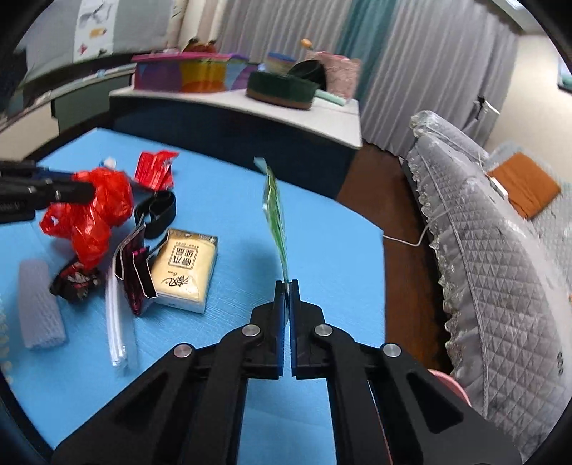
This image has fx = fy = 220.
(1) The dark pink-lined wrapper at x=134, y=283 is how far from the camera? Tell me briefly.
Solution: The camera sees the dark pink-lined wrapper at x=134, y=283 at a depth of 5.4 in.
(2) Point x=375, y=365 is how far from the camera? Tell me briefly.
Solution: The camera sees point x=375, y=365 at a depth of 2.5 in.
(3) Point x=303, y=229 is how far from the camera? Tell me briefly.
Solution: The camera sees point x=303, y=229 at a depth of 11.1 in.
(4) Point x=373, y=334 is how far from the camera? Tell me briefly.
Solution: The camera sees point x=373, y=334 at a depth of 7.7 in.
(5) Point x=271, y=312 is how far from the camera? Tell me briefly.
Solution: The camera sees point x=271, y=312 at a depth of 3.7 in.
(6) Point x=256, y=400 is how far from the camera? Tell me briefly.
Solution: The camera sees point x=256, y=400 at a depth of 5.2 in.
